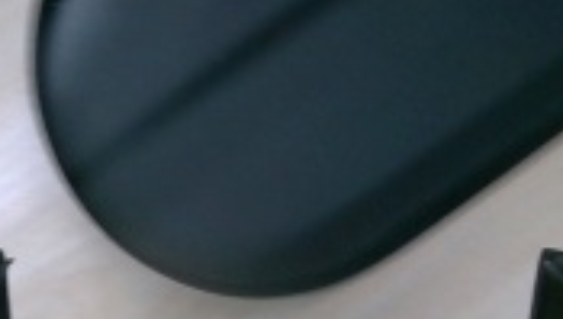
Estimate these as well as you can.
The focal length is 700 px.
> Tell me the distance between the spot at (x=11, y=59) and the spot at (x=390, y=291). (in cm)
16.2cm
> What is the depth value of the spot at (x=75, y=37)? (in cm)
24.7cm
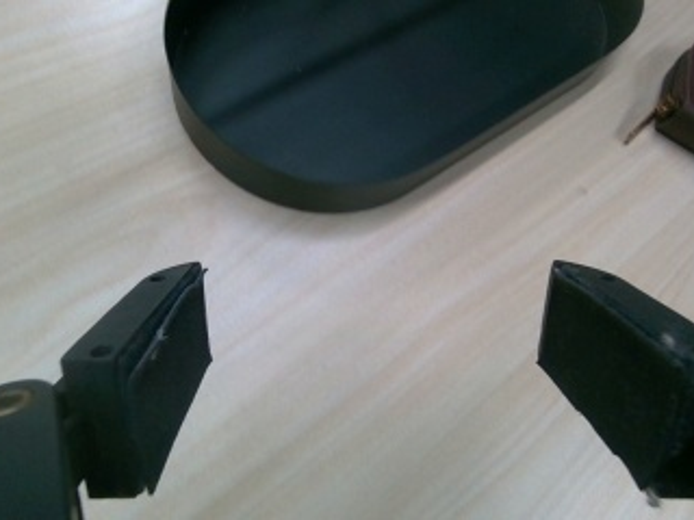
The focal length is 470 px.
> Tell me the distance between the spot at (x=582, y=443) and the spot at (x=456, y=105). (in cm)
18.0cm
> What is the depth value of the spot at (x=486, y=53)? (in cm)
28.0cm
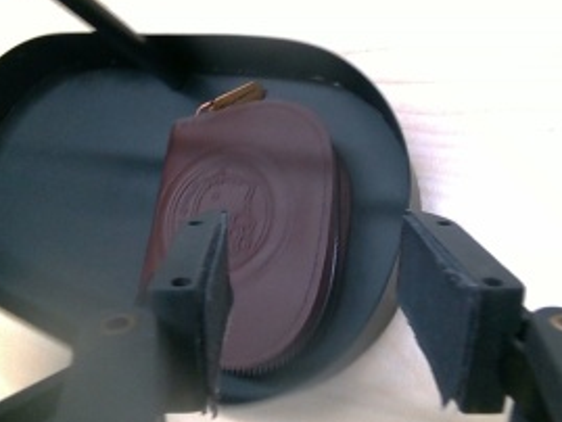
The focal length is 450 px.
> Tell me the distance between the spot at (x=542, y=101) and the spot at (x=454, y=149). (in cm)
3.5cm
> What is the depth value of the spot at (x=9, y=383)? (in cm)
23.9cm
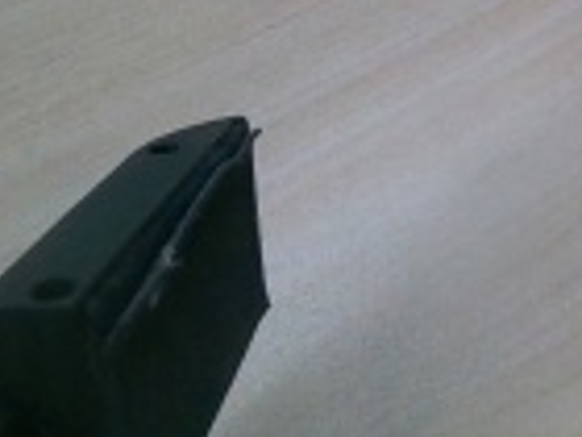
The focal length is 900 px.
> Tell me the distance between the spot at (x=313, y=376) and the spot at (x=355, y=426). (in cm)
1.0cm
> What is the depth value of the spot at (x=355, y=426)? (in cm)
14.1cm
